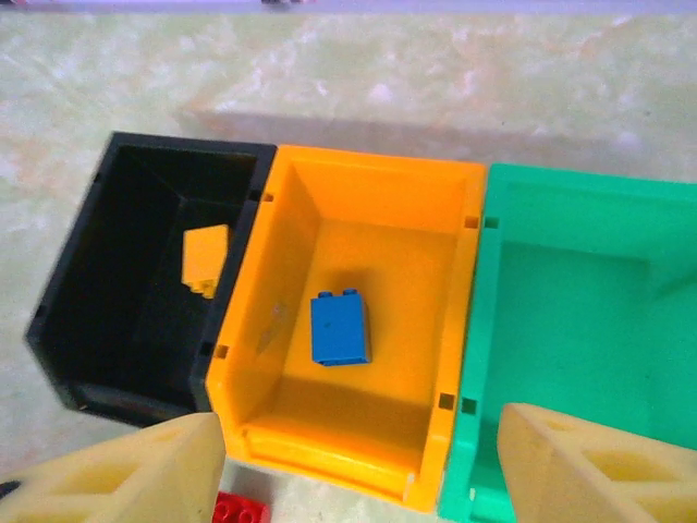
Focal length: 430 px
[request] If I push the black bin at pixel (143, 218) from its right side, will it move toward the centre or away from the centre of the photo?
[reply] away from the centre
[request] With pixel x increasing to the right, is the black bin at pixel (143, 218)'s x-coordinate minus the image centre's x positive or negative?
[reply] negative
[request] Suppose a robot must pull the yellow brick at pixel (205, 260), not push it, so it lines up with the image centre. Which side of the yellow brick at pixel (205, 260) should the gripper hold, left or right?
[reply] right
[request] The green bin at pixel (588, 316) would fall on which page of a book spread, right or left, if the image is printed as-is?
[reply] right
